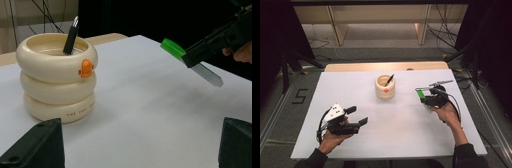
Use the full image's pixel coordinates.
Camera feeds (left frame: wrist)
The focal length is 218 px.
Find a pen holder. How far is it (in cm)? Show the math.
Pixel: (57, 80)
Opposite edges: (20, 78), (96, 78)
Size in pixels = 96 - 20 = 76 px
Physical size ≈ 9.7 cm
Depth = focal length · physical size / size in pixels = 218 · 9.7 / 76 = 27.8 cm
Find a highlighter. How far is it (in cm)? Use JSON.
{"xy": [173, 49], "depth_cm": 34.7}
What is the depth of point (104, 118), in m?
0.330
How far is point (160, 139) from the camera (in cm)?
31.1
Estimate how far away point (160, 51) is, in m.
0.590
